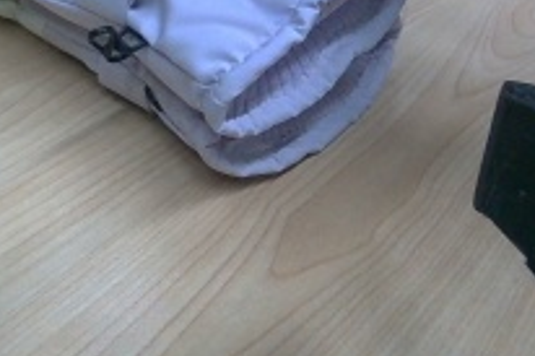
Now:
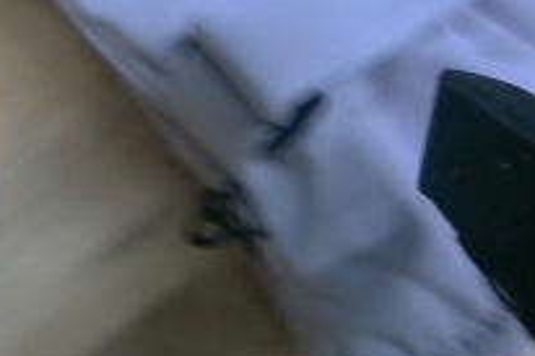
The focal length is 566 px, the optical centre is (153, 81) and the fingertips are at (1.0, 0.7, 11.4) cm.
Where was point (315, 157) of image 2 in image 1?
out of view
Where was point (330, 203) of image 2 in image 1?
[174, 2]
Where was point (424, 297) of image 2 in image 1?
[234, 29]
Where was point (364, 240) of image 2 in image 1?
[195, 11]
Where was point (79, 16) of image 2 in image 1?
out of view
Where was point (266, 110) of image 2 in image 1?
out of view
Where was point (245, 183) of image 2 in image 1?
[129, 21]
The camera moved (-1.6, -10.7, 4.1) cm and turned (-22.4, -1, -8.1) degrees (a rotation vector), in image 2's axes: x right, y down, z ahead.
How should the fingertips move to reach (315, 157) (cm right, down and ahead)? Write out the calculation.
Match in image 1: out of view, so can't triangulate
Depth by eye ≈ 11.0 cm
Right of the camera = (x - centre x) × depth / focal length = (315 - 153) × 11.0 / 566 = 3.1 cm
Down from the camera = (y - centre y) × depth / focal length = (157 - 81) × 11.0 / 566 = 1.5 cm
From the fingertips = (right, down, depth) - fingertips = (3.1, 1.5, 11.0) - (1.0, 0.7, 11.4) = (2.1, 0.8, -0.4) cm
Between the fingers? maybe
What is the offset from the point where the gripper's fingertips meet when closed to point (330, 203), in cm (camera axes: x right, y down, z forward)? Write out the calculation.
Match in image 1: (174, 2)
Lens distortion: small
Without the rotation = (174, 2) rotated by (22.4, 1, 8.1) degrees = (218, -244)
Parallax in y = -244 - 203 = -447 px
Pixels from centre = -244 - 81 = -325 px
Depth = (focal length × move down - pixels from centre × move ahead) / parallax = (566 × (-10.7) - (-325) × 4.1) / (-447) = (-6056.2 - (-1332.5)) / (-447) = -4723.7 / (-447) = 10.6 cm
Right of the camera = (x - centre x) × depth / focal length = (330 - 153) × 10.6 / 566 = 3.3 cm
Down from the camera = (y - centre y) × depth / focal length = (203 - 81) × 10.6 / 566 = 2.3 cm
From the fingertips = (right, down, depth) - fingertips = (3.3, 2.3, 10.6) - (1.0, 0.7, 11.4) = (2.3, 1.6, -0.8) cm
Between the fingers? maybe
